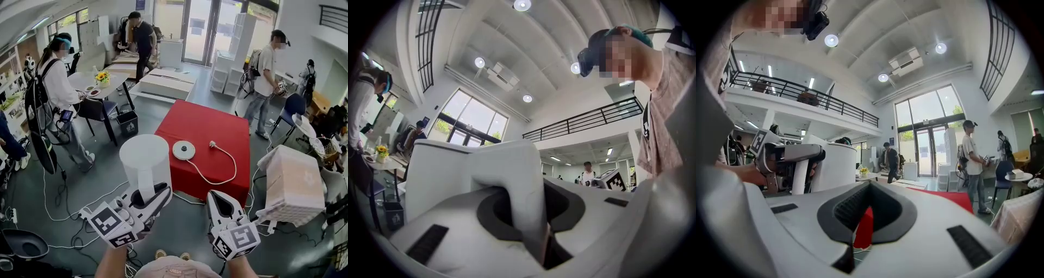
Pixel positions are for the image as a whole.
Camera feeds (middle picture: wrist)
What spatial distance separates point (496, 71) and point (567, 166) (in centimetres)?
722.7

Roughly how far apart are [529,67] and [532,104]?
2.348 metres

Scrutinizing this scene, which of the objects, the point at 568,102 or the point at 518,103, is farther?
the point at 518,103

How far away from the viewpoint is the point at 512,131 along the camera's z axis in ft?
15.568

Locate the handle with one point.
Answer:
[525, 191]

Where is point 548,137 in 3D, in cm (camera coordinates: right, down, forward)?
(105.0, 2.5, 381.3)

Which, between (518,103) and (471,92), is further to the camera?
(518,103)

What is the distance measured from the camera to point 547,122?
163.21 inches

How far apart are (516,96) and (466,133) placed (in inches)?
135.17

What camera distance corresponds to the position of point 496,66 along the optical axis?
276.2 centimetres

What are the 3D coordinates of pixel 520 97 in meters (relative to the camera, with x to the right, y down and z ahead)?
(-0.414, -2.417, 4.749)

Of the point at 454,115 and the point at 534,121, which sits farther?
the point at 534,121

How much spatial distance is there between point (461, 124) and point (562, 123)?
4536 mm

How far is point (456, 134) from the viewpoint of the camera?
287.7cm

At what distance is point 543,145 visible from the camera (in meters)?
3.741

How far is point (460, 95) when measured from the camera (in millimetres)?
3083

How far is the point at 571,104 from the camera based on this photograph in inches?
136.83

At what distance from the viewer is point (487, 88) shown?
3655 mm
